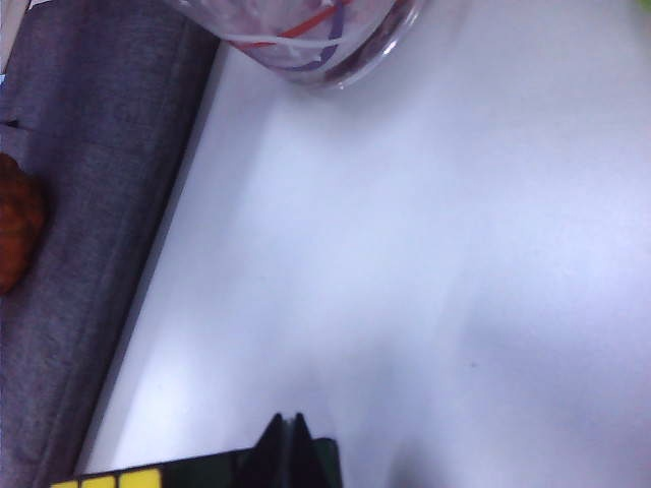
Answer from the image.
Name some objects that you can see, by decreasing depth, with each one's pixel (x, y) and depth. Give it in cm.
- brown object: [21, 200], 26.2 cm
- gray fabric sofa: [100, 100], 26.1 cm
- clear plastic cup: [337, 43], 15.2 cm

